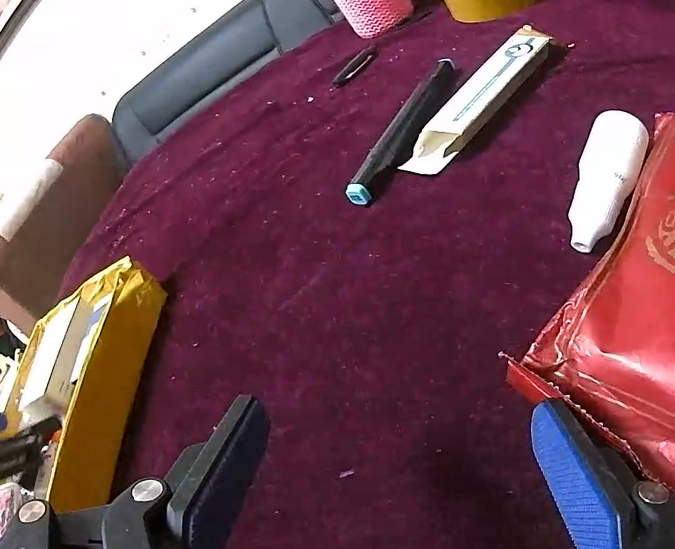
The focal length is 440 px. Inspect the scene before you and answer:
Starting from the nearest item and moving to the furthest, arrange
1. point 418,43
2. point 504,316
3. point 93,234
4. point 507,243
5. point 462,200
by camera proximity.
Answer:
point 504,316, point 507,243, point 462,200, point 418,43, point 93,234

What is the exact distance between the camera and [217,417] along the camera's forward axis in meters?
0.216

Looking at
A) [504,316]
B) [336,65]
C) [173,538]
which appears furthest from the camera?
[336,65]

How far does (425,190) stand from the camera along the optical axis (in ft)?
0.761

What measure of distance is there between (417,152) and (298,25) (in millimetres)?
1307

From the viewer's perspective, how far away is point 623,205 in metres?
0.142

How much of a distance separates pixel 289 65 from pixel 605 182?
1.749 ft

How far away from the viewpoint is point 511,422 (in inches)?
5.14

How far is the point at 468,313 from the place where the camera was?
0.550ft

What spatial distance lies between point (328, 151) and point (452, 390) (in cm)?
22.6

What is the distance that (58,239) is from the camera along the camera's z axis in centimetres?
138.6

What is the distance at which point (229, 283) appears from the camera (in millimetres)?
289

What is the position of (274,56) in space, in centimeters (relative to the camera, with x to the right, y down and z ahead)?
(-23.8, -74.6, 137.1)

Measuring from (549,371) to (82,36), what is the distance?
7.069ft

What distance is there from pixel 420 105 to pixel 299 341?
0.173 metres

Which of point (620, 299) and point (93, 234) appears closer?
point (620, 299)

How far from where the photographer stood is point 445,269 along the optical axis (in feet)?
0.619

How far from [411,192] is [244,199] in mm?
172

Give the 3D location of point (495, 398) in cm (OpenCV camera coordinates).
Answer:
(5.4, 4.3, 13.9)

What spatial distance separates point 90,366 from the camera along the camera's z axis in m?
0.249

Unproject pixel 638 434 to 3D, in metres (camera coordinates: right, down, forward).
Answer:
(0.078, 0.042, 0.089)

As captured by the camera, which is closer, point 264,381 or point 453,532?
point 453,532

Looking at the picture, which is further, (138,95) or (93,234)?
(138,95)
